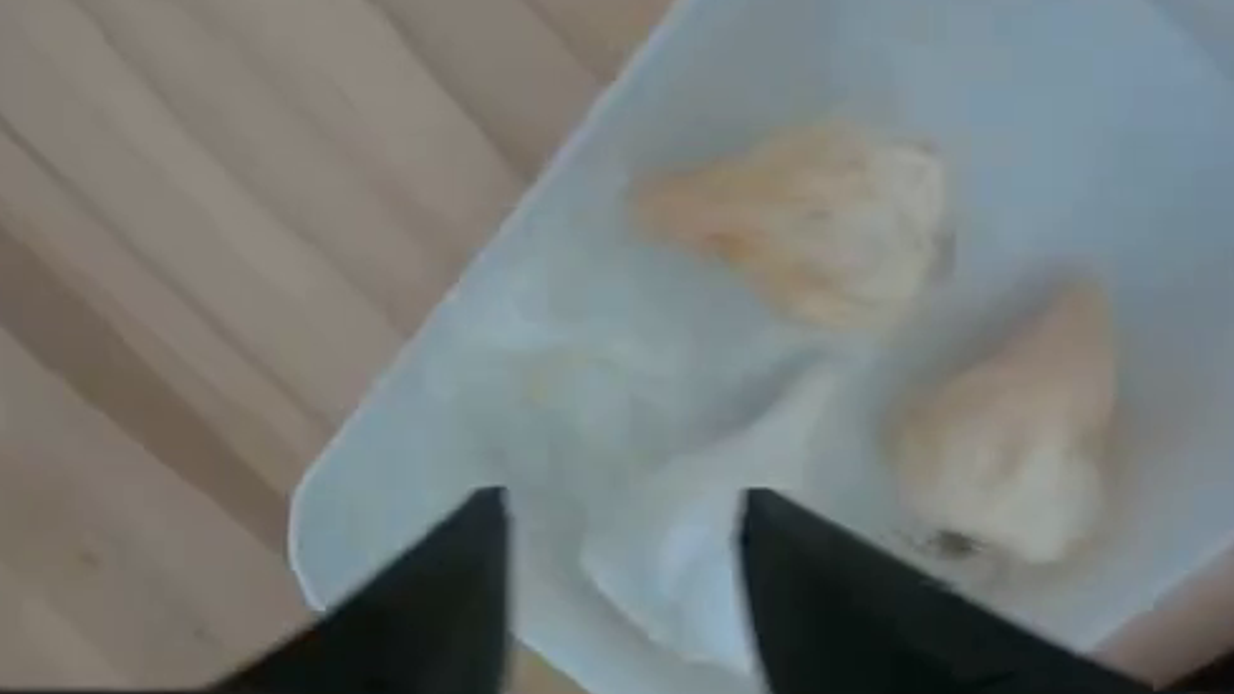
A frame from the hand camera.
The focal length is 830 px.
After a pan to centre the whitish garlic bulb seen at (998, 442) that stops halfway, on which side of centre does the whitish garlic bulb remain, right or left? Right
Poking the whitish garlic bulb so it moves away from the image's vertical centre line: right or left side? Left
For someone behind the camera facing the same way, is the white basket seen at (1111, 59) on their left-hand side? No
